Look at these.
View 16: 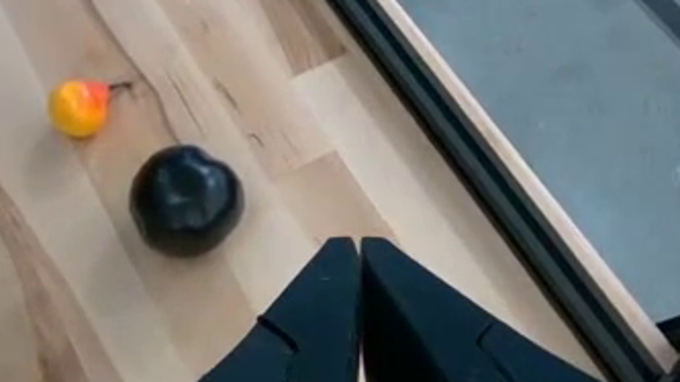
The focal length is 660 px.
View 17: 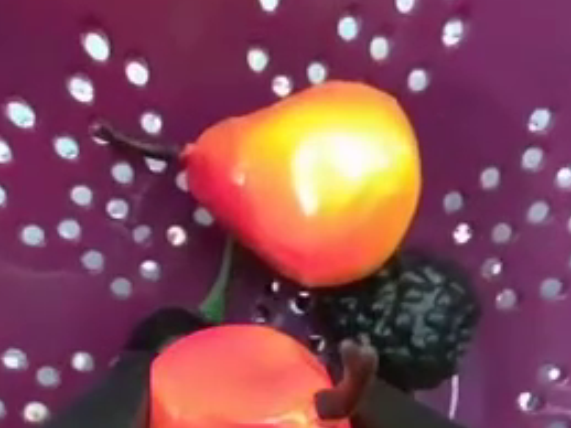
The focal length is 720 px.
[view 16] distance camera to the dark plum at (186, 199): 0.326 m.
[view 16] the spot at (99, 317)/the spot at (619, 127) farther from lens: The spot at (619, 127).
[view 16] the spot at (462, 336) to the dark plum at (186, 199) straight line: 0.268 m.
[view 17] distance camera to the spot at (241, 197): 0.109 m.
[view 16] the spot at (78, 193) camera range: 0.363 m.
